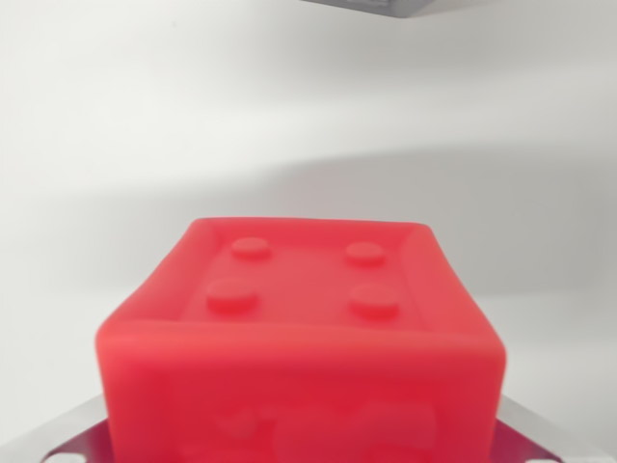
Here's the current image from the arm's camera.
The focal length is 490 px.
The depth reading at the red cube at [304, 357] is 2.7 in.
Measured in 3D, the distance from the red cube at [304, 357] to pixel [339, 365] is 0.2 in.
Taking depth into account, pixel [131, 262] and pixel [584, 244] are 6.8 in apart.
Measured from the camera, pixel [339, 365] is 2.7 in away.
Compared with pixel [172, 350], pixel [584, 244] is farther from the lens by 4.6 in.
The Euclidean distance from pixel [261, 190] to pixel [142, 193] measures 1.7 in.
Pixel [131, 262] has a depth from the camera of 7.4 in.
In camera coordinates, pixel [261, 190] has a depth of 7.1 in.
